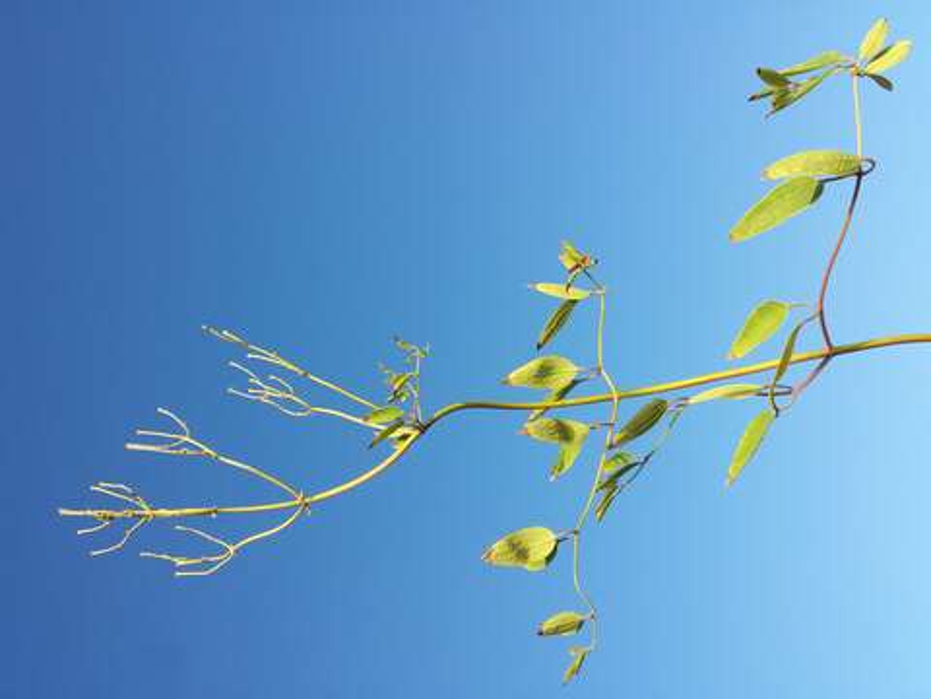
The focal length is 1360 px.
The leaf pair at (x=524, y=550) has a depth from the camera of 0.543 m.
Along the camera's viewing axis, the spot at (x=553, y=430) is 0.534 m out.
The distance from the leaf pair at (x=524, y=550) to the sunlit leaf at (x=815, y=164) is 0.187 m.
The camera sees the sunlit leaf at (x=815, y=164) at a depth of 0.492 m.
The green leaf at (x=776, y=206) and the spot at (x=553, y=430) sit about 0.121 m from each other.
The camera sees the green leaf at (x=776, y=206) at a depth of 0.501 m.
